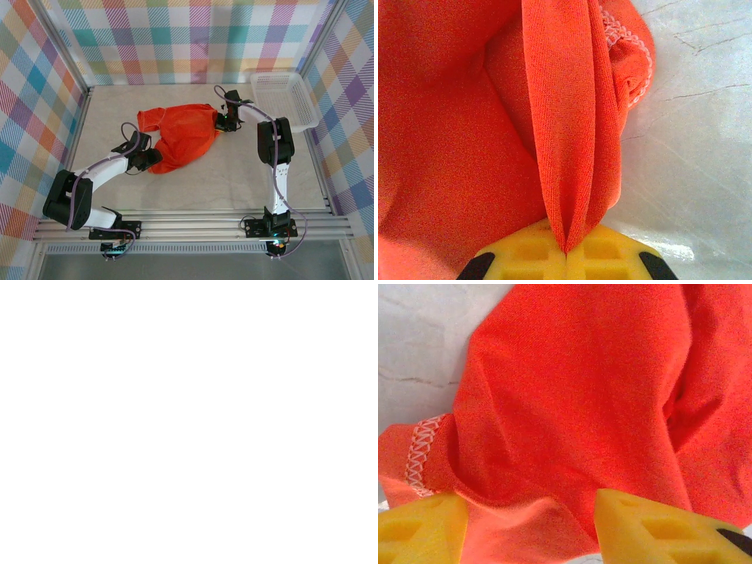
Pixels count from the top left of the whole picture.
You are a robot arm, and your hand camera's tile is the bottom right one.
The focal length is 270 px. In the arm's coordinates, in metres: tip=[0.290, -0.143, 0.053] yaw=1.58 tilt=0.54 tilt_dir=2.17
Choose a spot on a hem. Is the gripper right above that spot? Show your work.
Hem: at (419, 455)
Going straight down, the gripper lands at: (524, 497)
Error right in the image ≈ -0.033 m
Error up in the image ≈ 0.018 m
Image right, in the arm's axes = (cos(yaw), sin(yaw)) = (cos(1.58), sin(1.58)) = (-0.009, 1.000)
Image up, in the arm's axes = (-sin(yaw), cos(yaw)) = (-1.000, -0.009)
Move = error right * image right + error up * image up = -0.033 * (-0.009, 1.000) + 0.018 * (-1.000, -0.009) = (-0.018, -0.033) m
Target = tip + move = (0.290, -0.143) + (-0.018, -0.033) = (0.272, -0.176) m
Distance to move = sqrt((-0.018)^2 + (-0.033)^2) = 0.038 m
Lined up (within 0.02 m)? 0.038 >= 0.02, so no
